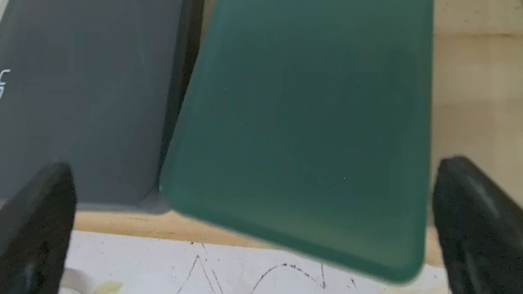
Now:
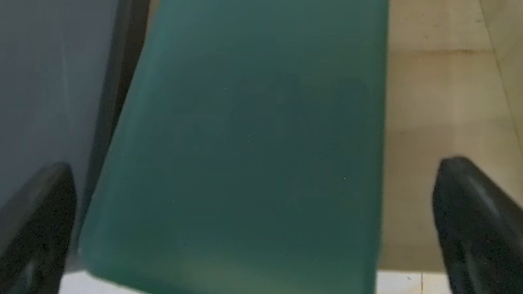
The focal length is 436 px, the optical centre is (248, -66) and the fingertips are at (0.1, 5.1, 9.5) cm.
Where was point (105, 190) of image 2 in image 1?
[180, 140]
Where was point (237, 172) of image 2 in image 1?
[297, 129]
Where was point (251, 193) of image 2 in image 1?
[311, 147]
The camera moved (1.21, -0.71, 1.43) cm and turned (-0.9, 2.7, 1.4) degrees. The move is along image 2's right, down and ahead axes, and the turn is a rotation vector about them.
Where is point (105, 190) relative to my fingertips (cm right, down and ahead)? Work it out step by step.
Match in image 1: (180, 140)
Lens distortion: small
With the camera's turn undone = (180, 140) rotated by (0.9, -2.7, -1.4) degrees = (164, 135)
Parallax in x = 164 - 105 = 59 px
Pixels from centre = 164 - 248 = -84 px
Depth = (focal length * move right - pixels from centre * move ahead) / parallax = (436 * 1.21 - (-84) * 1.43) / 59 = (527.56 - (-120.12)) / 59 = 647.68 / 59 = 11.0 cm
Right of the camera ≈ -3.6 cm
Down from the camera ≈ 6.0 cm
Offset = (right, down, depth) - fingertips = (-3.6, 6.0, 11.0) - (0.1, 5.1, 9.5) = (-3.7, 0.9, 1.5) cm
Is that point where the fingertips would close? maybe
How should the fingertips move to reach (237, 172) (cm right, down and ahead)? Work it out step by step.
Match in image 1: (297, 129)
Lens distortion: small
With the camera's turn undone = (297, 129) rotated by (0.9, -2.7, -1.4) degrees = (281, 119)
Parallax in y = 119 - 172 = -53 px
Pixels from centre = 119 - (-66) = 185 px
Depth = (focal length * move down - pixels from centre * move ahead) / parallax = (436 * (-0.71) - 185 * 1.43) / (-53) = (-309.56 - 264.55) / (-53) = -574.11 / (-53) = 10.8 cm
Right of the camera ≈ -0.3 cm
Down from the camera ≈ 5.5 cm
Offset = (right, down, depth) - fingertips = (-0.3, 5.5, 10.8) - (0.1, 5.1, 9.5) = (-0.4, 0.4, 1.3) cm
Is that point where the fingertips would close? maybe
